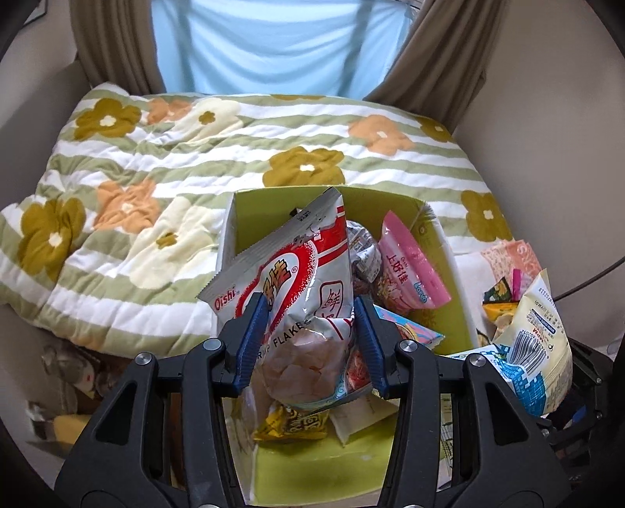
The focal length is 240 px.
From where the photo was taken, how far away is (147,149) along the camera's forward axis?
0.711 meters

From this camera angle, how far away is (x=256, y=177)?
0.741m

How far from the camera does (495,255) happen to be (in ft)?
1.578

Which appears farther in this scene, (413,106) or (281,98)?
(413,106)

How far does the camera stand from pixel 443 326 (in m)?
0.268

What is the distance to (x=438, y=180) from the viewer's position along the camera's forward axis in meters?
0.873

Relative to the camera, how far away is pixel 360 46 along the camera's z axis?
946mm

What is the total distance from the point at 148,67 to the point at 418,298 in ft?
4.512

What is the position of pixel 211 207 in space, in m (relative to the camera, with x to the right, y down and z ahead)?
(-0.295, -0.098, 0.648)

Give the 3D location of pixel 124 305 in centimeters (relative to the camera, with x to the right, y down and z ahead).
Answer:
(-46.4, 15.8, 43.9)

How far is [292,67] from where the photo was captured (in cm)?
101.6

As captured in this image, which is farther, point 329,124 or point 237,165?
point 329,124

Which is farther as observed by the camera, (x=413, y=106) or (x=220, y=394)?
(x=413, y=106)

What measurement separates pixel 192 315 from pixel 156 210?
1.208 ft

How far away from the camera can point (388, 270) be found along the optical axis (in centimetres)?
29.3

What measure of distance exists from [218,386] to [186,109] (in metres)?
1.140

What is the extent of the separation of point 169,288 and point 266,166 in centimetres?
49.9

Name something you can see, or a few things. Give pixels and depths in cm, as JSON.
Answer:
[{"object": "pink snack bag", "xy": [410, 266], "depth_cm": 27.7}, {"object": "green-striped flower quilt", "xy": [156, 176], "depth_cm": 68.0}, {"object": "yellow packet", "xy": [291, 424], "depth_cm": 21.4}, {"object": "green cardboard box", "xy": [250, 211], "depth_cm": 27.6}]
